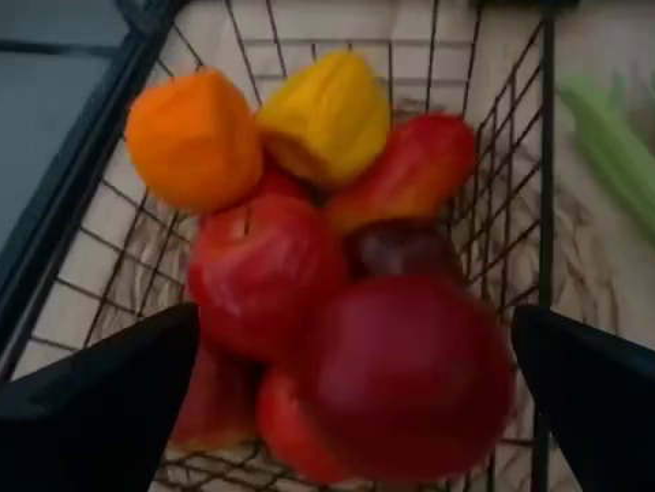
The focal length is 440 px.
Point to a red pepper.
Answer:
(415,163)

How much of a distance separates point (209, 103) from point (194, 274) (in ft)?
0.286

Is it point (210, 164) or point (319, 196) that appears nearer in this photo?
point (210, 164)

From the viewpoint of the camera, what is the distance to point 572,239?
0.993 ft

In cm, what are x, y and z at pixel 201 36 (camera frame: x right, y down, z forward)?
(-13.2, -21.9, 46.0)

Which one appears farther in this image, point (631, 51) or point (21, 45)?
point (21, 45)

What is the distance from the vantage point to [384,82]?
397 millimetres

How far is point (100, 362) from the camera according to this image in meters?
0.071

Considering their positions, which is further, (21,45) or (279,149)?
(21,45)

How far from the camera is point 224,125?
222mm

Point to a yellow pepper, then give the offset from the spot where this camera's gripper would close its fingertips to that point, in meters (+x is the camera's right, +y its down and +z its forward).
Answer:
[328, 116], offset (-0.009, -0.093, 0.142)

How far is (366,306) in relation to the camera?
0.115 meters

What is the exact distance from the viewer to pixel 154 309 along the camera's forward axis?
322mm

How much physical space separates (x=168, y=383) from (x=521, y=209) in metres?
0.289

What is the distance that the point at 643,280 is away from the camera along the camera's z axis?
0.962 ft

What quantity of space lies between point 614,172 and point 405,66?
198 mm

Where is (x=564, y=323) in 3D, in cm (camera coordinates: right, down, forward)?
(4.9, 1.6, 9.2)

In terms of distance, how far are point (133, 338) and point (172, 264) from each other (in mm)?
267

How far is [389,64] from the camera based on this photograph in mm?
400
